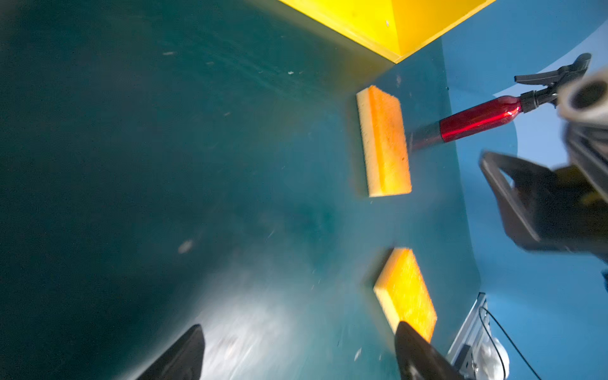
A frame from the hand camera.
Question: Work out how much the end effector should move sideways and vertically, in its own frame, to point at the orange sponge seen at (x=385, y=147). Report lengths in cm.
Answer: right by 9.8 centimeters / up by 3.8 centimeters

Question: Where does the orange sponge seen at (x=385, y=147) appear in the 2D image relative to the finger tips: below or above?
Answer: above

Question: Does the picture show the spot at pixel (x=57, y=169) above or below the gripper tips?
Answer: above

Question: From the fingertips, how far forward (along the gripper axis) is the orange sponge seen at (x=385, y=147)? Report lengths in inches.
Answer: 6.9 inches

